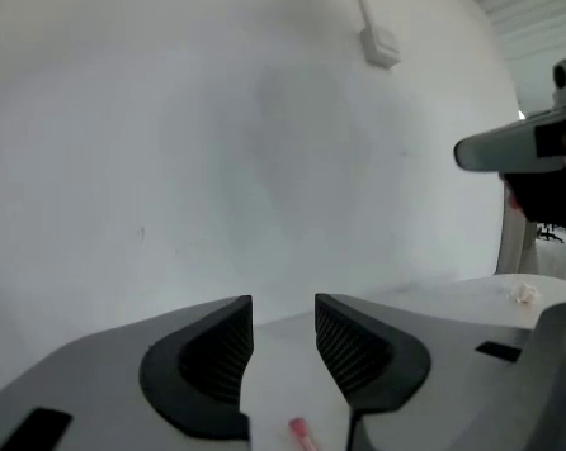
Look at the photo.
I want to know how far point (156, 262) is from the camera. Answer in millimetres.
Estimated at 288 mm.
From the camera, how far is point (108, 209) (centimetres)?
About 24.8 cm.
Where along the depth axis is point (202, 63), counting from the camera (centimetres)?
About 24.0 cm.
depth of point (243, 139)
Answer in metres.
Somewhere near 0.290 m.
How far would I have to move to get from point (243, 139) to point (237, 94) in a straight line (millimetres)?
About 81 mm apart.
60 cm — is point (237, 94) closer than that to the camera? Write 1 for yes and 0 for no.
1
